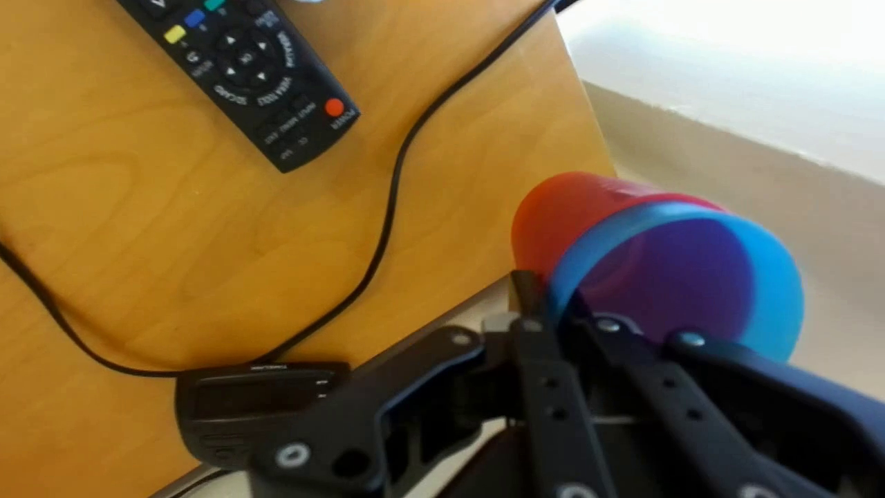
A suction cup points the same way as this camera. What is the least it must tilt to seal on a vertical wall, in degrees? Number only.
59
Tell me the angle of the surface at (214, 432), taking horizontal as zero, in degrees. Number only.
2
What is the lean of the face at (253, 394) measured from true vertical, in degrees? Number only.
32
